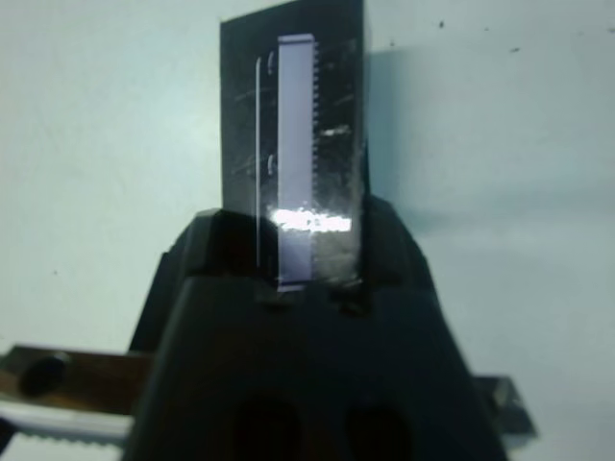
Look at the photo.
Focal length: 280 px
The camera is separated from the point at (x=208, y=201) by 17.7 centimeters.
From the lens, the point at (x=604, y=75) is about 11.2 centimeters away.
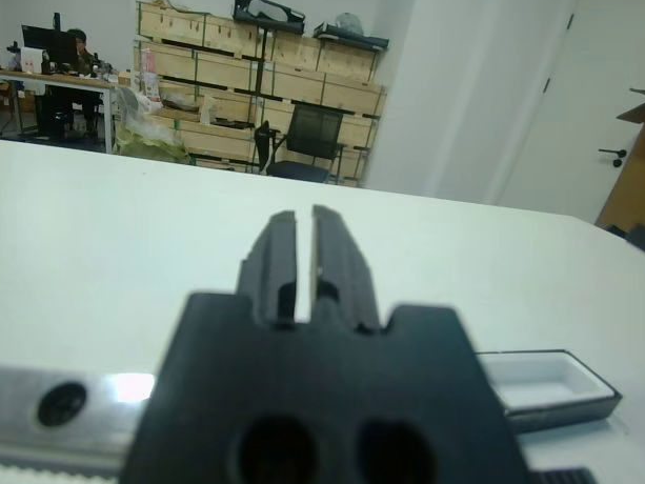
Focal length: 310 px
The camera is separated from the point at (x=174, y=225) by 38.9 centimeters.
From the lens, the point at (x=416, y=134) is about 285.2 centimeters away.
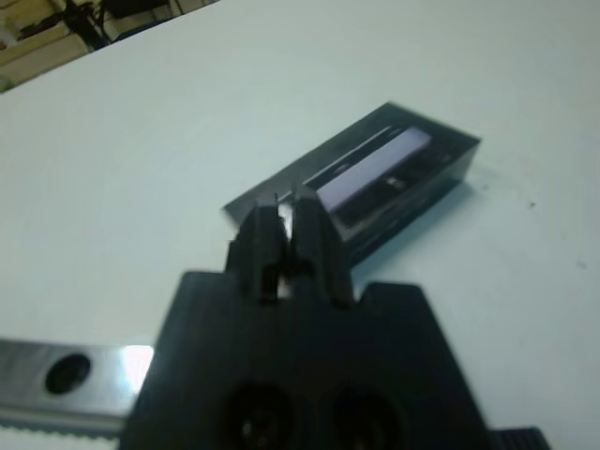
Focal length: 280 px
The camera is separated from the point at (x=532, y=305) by 11.0 centimeters.
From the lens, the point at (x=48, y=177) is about 20.7 centimeters away.
